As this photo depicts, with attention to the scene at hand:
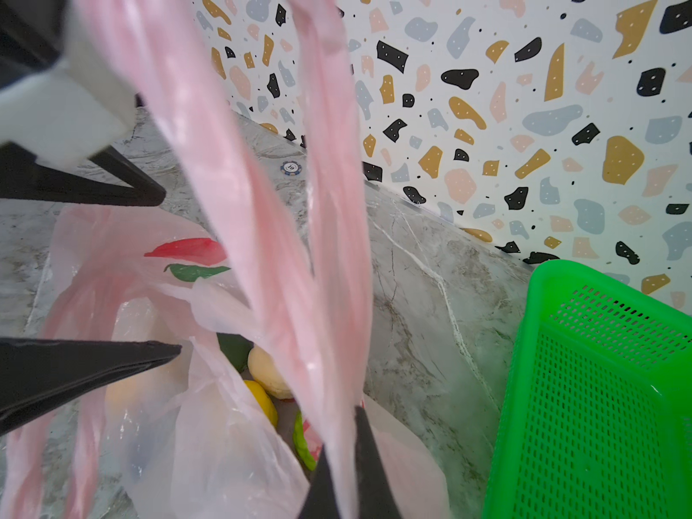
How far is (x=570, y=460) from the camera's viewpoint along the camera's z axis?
1.053 feet

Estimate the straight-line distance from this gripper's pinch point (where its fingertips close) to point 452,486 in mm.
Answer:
287

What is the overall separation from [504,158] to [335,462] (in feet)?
1.60

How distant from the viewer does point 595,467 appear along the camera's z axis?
0.32 metres

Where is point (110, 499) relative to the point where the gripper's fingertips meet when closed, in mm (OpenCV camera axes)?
(-210, 151, 167)

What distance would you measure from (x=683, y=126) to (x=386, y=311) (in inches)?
15.60

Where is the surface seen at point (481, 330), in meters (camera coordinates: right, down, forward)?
(0.190, 0.094, 0.409)

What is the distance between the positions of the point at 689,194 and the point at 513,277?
218 mm

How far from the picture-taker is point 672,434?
34.8 cm

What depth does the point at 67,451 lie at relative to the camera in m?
0.28

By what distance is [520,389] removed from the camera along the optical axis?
0.869 feet

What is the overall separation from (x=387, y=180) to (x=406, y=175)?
0.144 ft

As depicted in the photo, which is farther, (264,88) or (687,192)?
(264,88)

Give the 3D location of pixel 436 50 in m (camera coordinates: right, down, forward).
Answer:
(0.127, -0.276, 0.405)

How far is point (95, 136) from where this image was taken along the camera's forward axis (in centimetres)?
7.9

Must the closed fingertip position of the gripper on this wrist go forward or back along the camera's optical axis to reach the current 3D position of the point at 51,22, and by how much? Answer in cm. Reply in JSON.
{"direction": "back", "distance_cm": 3.0}

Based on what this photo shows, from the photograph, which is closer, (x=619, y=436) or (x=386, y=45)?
(x=619, y=436)

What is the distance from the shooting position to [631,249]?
42.5cm

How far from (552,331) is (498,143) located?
10.60 inches

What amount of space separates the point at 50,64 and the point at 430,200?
54.3cm

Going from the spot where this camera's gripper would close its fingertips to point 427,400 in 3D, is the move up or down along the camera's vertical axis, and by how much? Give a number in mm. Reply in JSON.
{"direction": "down", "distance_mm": 107}

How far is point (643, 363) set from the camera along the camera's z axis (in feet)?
1.25

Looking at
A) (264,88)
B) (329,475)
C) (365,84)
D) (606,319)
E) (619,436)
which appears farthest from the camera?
(264,88)

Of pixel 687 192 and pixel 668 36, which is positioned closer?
pixel 668 36

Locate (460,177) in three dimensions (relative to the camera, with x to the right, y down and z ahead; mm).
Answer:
(197, -133, 498)

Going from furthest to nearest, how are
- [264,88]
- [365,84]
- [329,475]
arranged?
[264,88]
[365,84]
[329,475]

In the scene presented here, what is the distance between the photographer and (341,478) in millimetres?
65
